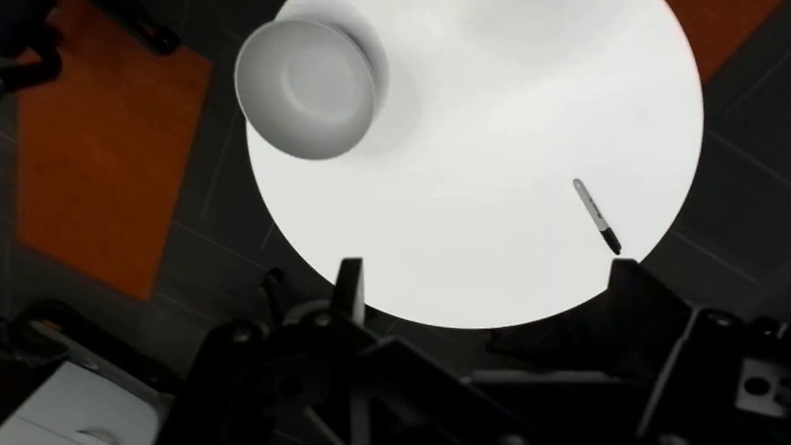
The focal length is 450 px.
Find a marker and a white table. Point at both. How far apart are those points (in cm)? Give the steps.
Marker: pixel (597, 214), depth ≈ 62.6 cm
White table: pixel (470, 216), depth ≈ 66.6 cm
Difference in the image plane ≈ 16.9 cm
Depth difference = 66.6 - 62.6 = 4.0 cm
Distance = √(difference in the image plane² + depth difference²) = √(16.9² + 4.0²) = 17.4 cm
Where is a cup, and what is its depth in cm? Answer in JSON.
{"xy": [266, 93], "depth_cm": 57.7}
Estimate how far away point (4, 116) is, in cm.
153.9
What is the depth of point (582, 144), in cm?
58.0
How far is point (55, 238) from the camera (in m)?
1.848
